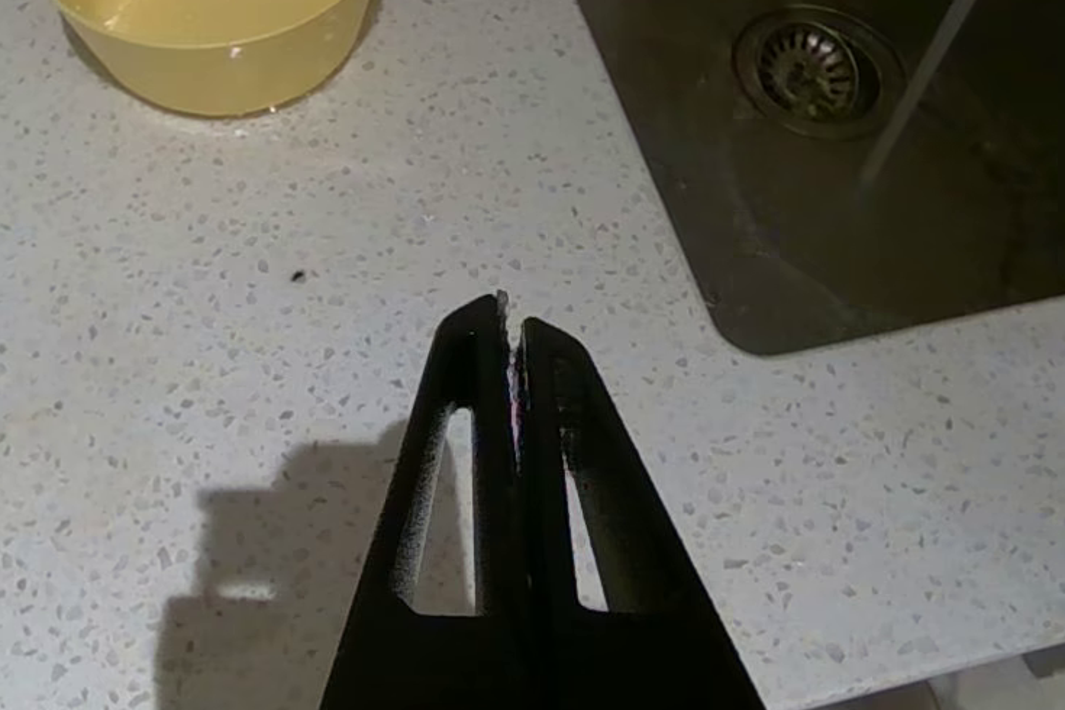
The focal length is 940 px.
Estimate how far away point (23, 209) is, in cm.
30.6
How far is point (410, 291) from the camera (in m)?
0.30
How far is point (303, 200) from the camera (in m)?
0.31
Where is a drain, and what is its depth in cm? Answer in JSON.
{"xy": [810, 60], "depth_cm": 62.0}
